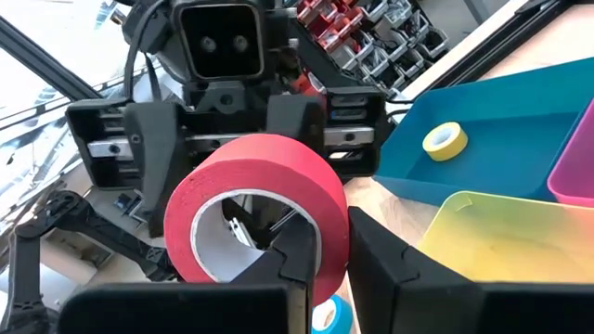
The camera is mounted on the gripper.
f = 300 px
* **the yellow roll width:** 0.060 metres
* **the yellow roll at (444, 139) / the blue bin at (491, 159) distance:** 0.071 metres
